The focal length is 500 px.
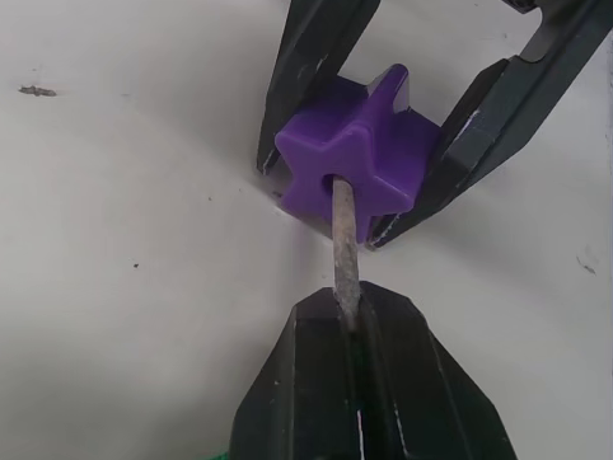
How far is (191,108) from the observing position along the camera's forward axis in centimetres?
12.8

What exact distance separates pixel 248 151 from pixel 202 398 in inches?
2.48

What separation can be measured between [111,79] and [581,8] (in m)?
0.107

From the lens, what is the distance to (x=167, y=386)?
0.092 m

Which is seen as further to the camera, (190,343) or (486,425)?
(190,343)

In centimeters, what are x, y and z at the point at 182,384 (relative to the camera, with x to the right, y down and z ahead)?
(-2.4, 2.9, 9.4)

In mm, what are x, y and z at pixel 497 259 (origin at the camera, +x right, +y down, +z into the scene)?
(53, 8, 138)

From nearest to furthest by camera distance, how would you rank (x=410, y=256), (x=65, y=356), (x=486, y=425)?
(x=486, y=425)
(x=65, y=356)
(x=410, y=256)

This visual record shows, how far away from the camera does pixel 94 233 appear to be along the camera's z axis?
0.102 metres

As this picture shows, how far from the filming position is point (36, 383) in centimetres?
8.5

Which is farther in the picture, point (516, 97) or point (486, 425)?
point (516, 97)

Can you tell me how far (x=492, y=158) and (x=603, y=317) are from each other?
0.071 meters

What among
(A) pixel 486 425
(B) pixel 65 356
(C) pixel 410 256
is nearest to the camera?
(A) pixel 486 425

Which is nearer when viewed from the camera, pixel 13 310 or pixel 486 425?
pixel 486 425

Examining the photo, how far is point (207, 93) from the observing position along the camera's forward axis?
0.436 feet

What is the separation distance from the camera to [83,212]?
0.104m

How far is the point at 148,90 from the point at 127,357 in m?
0.068

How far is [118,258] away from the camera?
0.333 ft

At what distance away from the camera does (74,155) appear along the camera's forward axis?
11.0 cm

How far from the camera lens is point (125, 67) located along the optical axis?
0.418 ft

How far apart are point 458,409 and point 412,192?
53mm

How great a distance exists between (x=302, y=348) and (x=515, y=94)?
72 millimetres

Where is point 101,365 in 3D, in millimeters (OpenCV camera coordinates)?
(-38, 25, 90)
